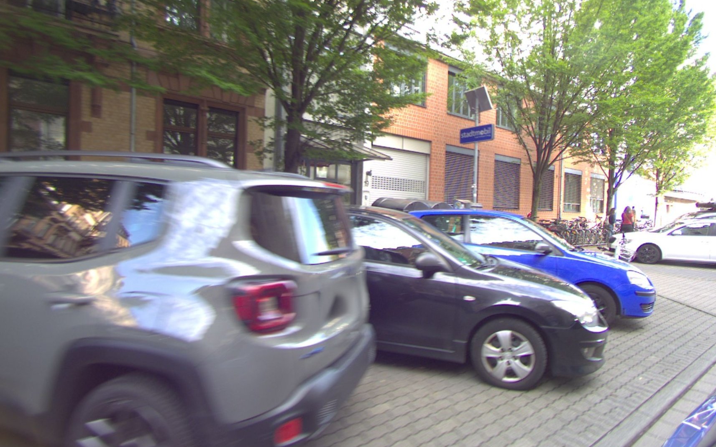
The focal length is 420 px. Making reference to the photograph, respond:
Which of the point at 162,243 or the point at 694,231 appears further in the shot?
the point at 694,231

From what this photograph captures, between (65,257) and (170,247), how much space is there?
0.59 metres

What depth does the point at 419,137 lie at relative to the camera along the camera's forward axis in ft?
53.0

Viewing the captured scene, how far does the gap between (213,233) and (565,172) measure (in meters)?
25.3

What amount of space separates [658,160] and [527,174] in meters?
7.74

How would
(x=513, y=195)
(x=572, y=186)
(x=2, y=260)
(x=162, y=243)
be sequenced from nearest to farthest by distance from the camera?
(x=162, y=243) → (x=2, y=260) → (x=513, y=195) → (x=572, y=186)

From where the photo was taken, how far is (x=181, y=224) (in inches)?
74.1

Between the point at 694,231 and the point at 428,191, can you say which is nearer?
the point at 694,231

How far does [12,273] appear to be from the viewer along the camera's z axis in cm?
206

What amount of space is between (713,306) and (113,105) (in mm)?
12507

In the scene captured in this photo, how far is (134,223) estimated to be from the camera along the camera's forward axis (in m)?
1.96

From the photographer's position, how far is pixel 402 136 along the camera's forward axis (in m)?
15.8

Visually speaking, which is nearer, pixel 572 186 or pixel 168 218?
pixel 168 218

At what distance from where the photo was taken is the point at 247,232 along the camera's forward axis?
6.13 feet

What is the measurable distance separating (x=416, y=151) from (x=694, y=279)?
378 inches

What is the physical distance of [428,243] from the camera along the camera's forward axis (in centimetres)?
378

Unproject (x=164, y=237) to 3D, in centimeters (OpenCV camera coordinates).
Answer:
(-86, 6, 187)

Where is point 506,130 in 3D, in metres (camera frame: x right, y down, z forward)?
(7.18, -4.33, 19.87)

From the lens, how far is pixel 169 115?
1283 cm

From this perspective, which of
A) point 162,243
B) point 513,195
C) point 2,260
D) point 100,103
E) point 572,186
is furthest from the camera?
point 572,186

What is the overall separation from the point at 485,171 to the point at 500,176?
4.48 ft

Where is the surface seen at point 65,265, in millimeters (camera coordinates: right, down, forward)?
(-1386, 192, 1992)

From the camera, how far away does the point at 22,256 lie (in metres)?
2.14
